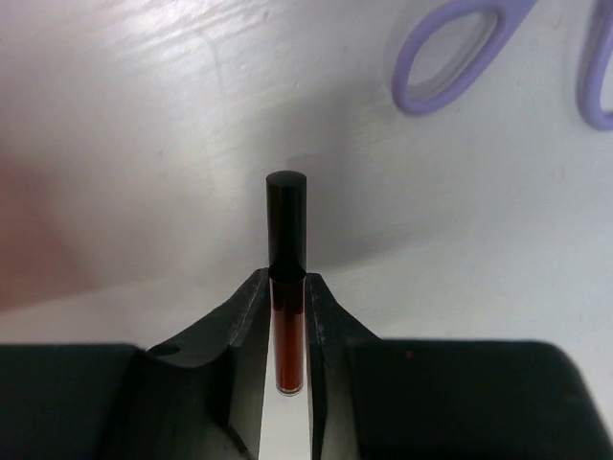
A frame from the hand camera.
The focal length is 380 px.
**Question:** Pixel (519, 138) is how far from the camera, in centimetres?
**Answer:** 12.5

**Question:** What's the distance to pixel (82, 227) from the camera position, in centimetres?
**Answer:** 14.5

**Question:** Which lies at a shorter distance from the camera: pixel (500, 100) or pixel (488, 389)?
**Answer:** pixel (488, 389)

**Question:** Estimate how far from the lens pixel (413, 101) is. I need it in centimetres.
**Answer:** 11.8

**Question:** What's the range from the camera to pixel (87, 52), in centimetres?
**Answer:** 11.1

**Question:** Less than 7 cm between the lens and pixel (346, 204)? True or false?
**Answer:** False

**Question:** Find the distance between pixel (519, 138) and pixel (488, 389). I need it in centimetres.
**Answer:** 12.0

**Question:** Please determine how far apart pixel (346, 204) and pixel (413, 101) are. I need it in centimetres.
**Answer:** 4.2

